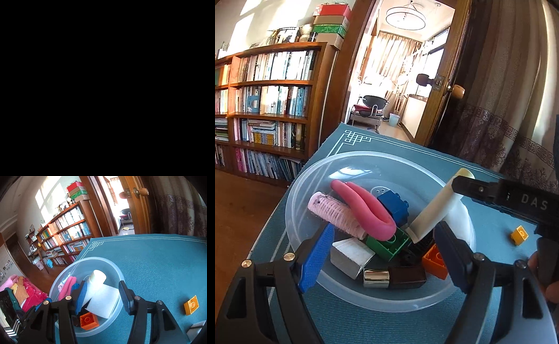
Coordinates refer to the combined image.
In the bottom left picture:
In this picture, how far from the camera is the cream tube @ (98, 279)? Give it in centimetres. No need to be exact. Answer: Approx. 13 centimetres.
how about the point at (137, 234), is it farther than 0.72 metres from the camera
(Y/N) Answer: N.
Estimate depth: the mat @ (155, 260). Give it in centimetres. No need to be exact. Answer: Approx. 20 centimetres.
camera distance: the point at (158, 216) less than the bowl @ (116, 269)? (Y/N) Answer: N.
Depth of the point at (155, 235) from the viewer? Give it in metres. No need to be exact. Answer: Approx. 0.28 metres.
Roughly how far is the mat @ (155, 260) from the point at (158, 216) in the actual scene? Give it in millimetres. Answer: Approx. 669 millimetres.
